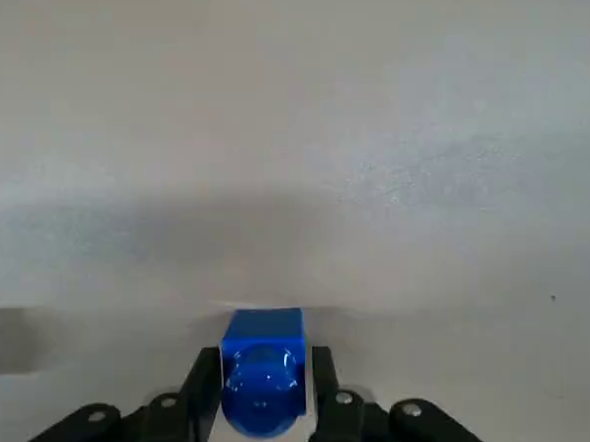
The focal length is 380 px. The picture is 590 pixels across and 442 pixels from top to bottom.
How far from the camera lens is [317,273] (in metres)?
0.17

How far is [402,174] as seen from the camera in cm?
17.2

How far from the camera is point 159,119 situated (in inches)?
6.69

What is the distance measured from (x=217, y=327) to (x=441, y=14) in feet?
0.56

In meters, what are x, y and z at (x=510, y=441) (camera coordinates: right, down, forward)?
(0.102, 0.105, 0.180)

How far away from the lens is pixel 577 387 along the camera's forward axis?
179mm

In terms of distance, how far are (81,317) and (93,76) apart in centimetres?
11.0

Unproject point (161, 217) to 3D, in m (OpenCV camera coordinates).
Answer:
(-0.060, -0.002, 0.173)

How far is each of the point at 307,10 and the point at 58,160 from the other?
0.13 metres

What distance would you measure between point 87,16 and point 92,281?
0.12 m

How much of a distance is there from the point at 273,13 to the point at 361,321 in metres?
0.14

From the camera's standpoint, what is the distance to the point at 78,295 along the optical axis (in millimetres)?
175

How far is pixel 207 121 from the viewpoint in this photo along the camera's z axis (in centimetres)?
17.0

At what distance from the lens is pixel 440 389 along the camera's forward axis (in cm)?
17.8

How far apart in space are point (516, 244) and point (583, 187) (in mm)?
39

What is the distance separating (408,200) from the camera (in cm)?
17.3

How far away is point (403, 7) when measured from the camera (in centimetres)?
16.8

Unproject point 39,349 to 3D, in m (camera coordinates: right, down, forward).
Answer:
(-0.121, 0.061, 0.177)
